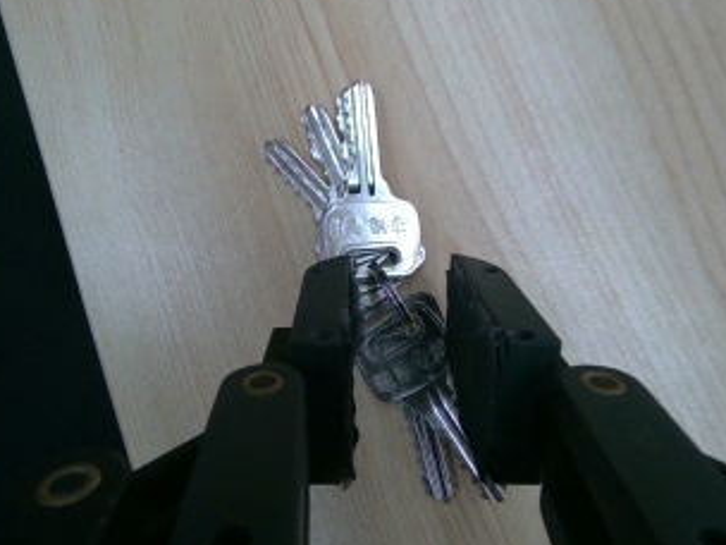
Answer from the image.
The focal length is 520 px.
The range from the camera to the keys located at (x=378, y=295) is 13.2 cm.
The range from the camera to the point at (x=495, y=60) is 13.5 cm.
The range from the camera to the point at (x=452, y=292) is 10.1 cm.
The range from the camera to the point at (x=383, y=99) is 13.8 cm.
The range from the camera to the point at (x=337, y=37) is 14.0 cm.
